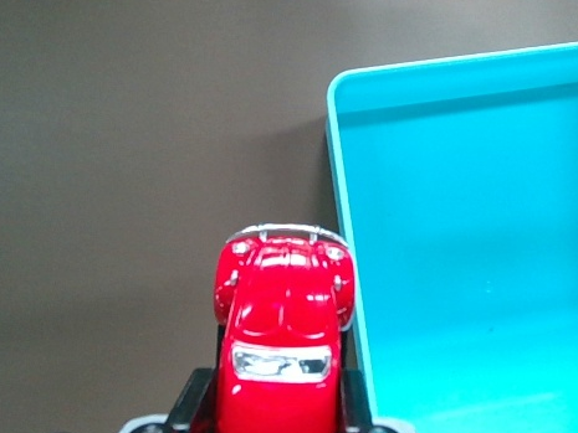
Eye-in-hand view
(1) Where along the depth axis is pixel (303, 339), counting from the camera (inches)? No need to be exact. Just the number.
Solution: 5
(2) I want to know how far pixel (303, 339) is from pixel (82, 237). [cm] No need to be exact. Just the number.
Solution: 21
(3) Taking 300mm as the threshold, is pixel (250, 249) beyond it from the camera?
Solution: no
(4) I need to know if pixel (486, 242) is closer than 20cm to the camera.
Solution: no
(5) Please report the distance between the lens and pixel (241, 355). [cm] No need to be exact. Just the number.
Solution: 13
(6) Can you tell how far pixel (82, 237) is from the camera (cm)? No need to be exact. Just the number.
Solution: 30
